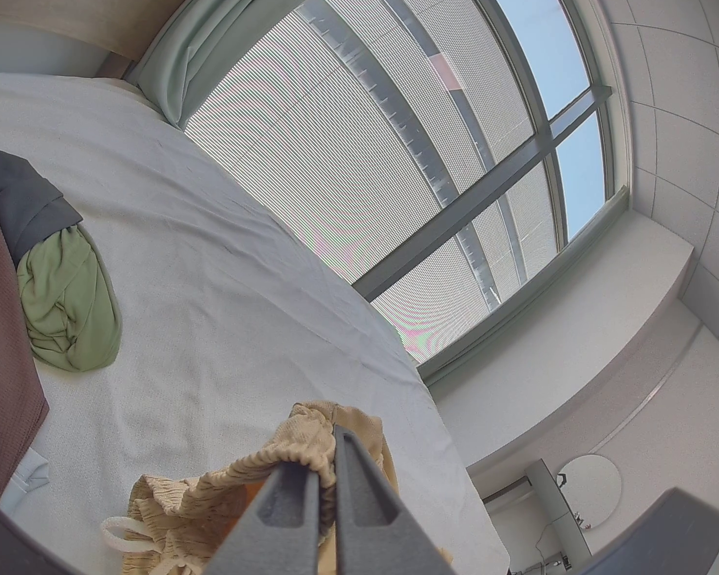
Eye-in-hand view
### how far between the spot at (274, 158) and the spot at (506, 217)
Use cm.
About 148.3 centimetres.

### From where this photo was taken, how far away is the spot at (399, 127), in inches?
About 45.3 inches.

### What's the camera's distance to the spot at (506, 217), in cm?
About 158.5 centimetres.

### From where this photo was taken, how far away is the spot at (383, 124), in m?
About 1.115 metres.

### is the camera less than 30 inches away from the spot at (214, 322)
Yes.

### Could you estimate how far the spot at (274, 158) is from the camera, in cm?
About 102.5 centimetres.

